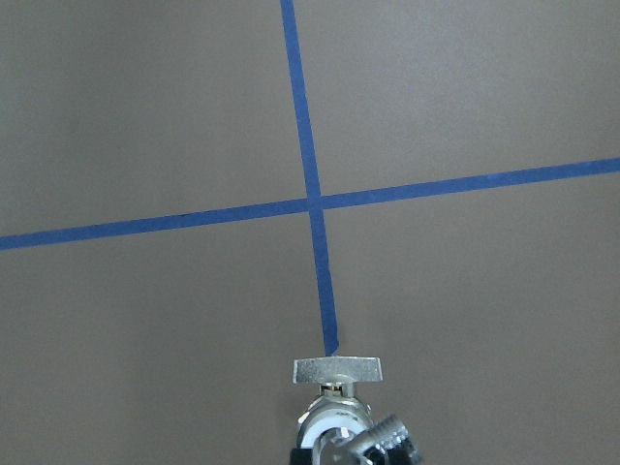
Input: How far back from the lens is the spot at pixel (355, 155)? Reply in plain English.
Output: The camera is separated from the spot at pixel (355, 155) by 12.7 inches.
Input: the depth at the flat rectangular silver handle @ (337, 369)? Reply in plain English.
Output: The image puts the flat rectangular silver handle @ (337, 369) at a depth of 9.6 inches.
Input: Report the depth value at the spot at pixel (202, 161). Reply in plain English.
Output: The image puts the spot at pixel (202, 161) at a depth of 12.9 inches.
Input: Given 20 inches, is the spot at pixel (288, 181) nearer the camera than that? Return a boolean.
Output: True
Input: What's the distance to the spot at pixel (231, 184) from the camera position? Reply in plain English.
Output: The spot at pixel (231, 184) appears at a camera distance of 12.7 inches.
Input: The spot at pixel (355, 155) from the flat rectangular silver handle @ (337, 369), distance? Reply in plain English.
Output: The actual distance between the spot at pixel (355, 155) and the flat rectangular silver handle @ (337, 369) is close to 6.0 inches.
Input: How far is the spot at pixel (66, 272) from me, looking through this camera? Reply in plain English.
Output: From the lens, the spot at pixel (66, 272) is about 12.5 inches away.
